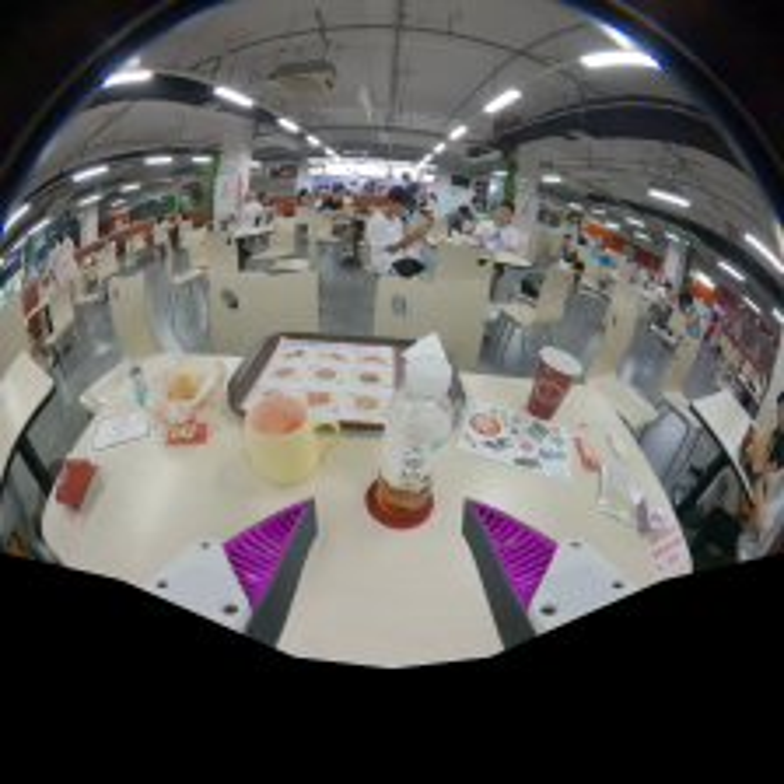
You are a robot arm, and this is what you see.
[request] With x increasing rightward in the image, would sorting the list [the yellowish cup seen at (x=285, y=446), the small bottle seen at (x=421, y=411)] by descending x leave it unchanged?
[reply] no
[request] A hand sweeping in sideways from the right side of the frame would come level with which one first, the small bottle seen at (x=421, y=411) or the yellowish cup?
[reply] the small bottle
